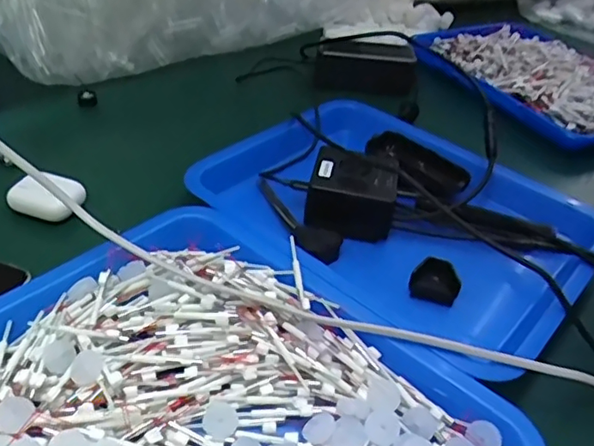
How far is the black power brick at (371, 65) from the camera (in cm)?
72.4
